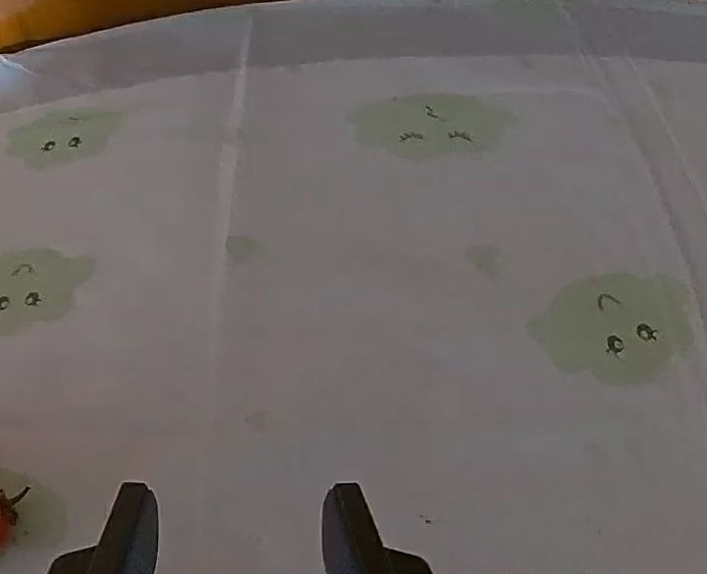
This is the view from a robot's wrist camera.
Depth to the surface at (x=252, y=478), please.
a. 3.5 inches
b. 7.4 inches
b.
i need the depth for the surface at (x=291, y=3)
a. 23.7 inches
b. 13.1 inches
b.
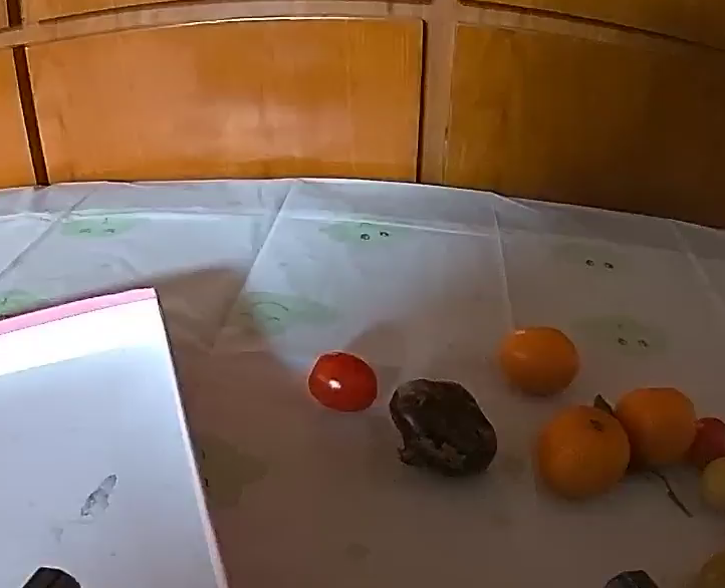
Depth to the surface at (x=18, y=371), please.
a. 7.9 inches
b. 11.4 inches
b.
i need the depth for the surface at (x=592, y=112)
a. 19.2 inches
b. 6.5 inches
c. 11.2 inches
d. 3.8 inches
a.
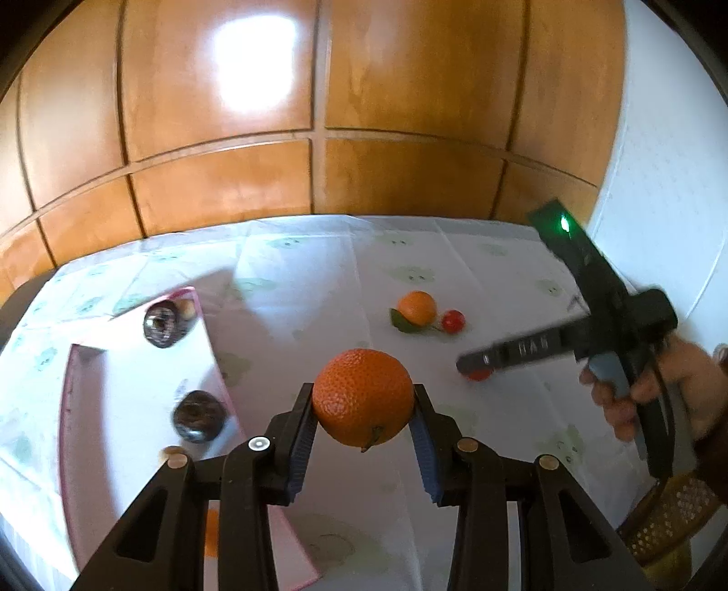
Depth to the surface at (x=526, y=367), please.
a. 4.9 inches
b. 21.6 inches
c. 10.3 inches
c.
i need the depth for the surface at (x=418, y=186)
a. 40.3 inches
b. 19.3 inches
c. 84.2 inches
b.
